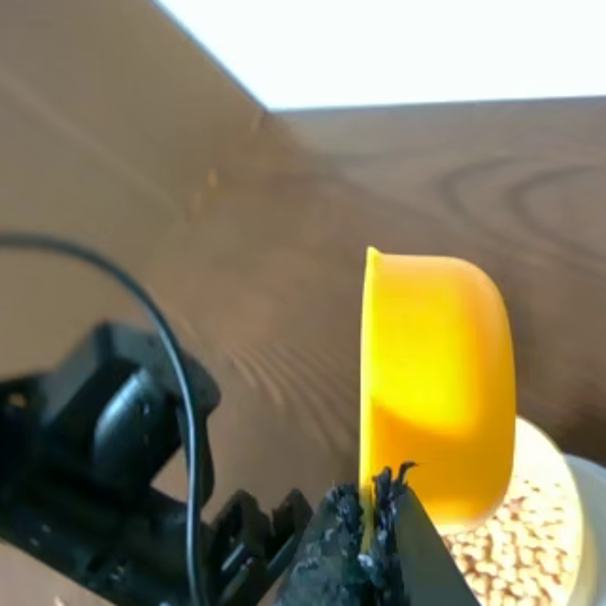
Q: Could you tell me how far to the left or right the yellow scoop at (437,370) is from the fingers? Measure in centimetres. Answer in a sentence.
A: Centering the tool tip on the yellow scoop at (437,370) calls for a sideways translation of 1.6 cm right.
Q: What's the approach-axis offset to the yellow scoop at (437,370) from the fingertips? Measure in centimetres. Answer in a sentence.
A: The forward offset of the yellow scoop at (437,370) from the gripper's fingertips along the approach axis is 2.6 cm.
